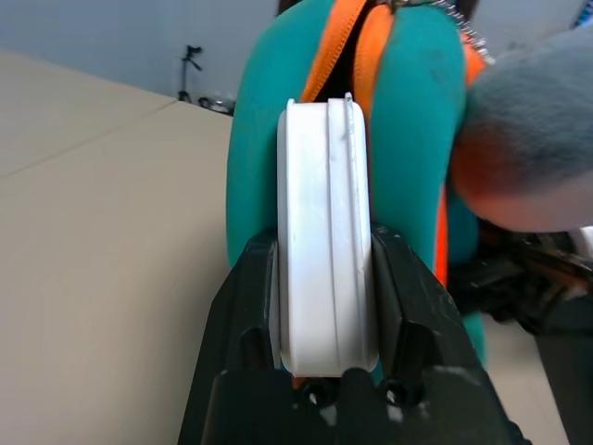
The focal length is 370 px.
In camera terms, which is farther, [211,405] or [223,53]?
[223,53]

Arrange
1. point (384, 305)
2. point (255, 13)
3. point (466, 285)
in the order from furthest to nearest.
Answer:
1. point (255, 13)
2. point (466, 285)
3. point (384, 305)

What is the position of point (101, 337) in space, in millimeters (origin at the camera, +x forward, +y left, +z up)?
(258, 139, -79)

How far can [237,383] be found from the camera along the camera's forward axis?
0.211ft

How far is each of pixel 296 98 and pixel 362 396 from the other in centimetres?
10.1

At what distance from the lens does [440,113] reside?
0.115m

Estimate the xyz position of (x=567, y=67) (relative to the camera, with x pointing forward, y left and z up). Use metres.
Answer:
(0.108, -0.080, 0.047)

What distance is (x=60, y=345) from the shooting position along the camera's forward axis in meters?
0.247

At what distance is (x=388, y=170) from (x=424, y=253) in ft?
0.102

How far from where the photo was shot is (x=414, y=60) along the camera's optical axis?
0.383 ft

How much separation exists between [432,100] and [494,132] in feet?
0.083

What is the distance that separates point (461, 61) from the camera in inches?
4.77

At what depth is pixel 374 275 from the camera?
0.347ft

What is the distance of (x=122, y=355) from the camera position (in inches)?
9.88

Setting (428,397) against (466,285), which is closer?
(428,397)

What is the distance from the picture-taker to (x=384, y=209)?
12.6cm

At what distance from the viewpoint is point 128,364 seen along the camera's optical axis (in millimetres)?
247

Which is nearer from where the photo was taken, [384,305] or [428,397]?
[428,397]

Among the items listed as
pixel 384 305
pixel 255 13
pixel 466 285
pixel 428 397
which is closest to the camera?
pixel 428 397

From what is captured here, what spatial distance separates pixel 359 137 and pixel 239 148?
4.4cm

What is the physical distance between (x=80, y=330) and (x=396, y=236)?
24.8 centimetres

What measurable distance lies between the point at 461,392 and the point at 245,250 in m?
0.065

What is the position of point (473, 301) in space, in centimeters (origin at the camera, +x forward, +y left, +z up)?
(20.3, -9.7, -4.2)
